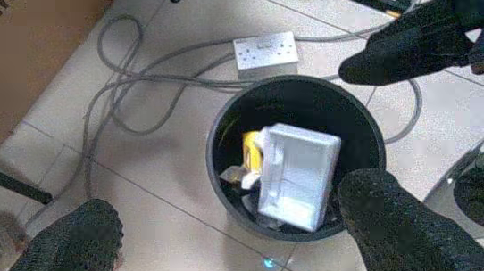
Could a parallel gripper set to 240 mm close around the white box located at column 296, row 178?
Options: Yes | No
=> Yes
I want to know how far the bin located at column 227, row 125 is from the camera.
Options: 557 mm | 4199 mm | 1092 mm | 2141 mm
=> 557 mm
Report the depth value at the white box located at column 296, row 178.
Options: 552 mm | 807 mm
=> 552 mm
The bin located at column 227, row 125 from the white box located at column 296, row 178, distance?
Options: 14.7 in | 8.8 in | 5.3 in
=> 5.3 in
